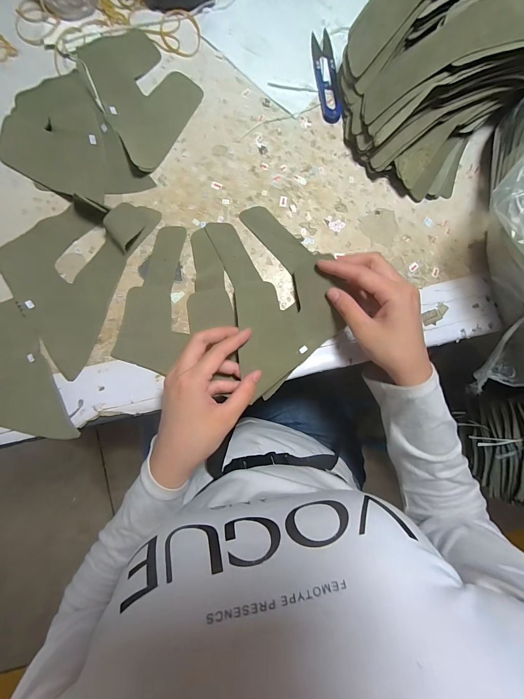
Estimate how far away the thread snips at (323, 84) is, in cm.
33.3
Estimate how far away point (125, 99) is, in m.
0.31
